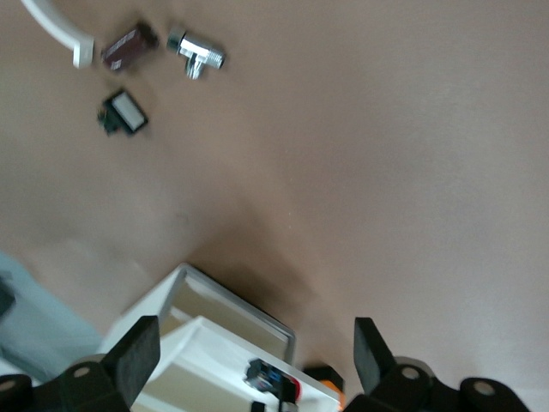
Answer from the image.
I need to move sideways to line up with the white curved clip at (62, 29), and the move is 22.5 centimeters to the left.
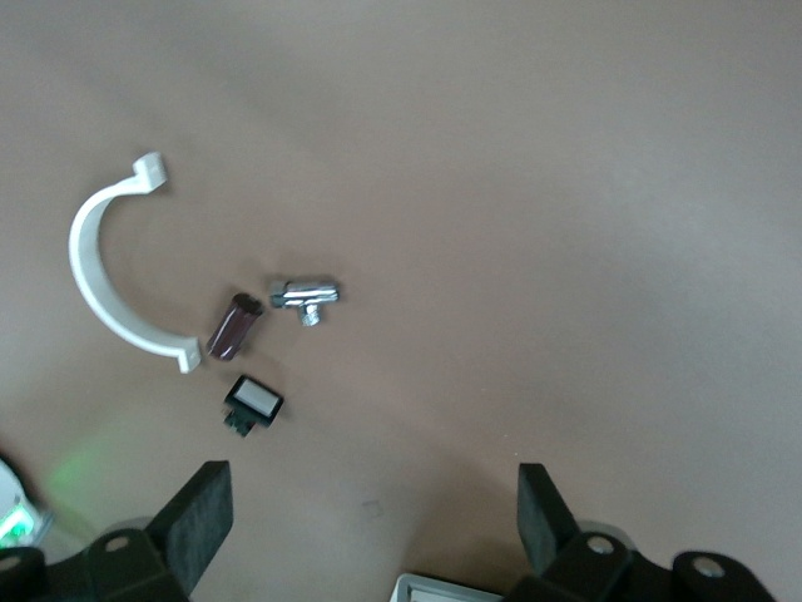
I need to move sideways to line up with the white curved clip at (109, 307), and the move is 26.6 centimeters to the left.
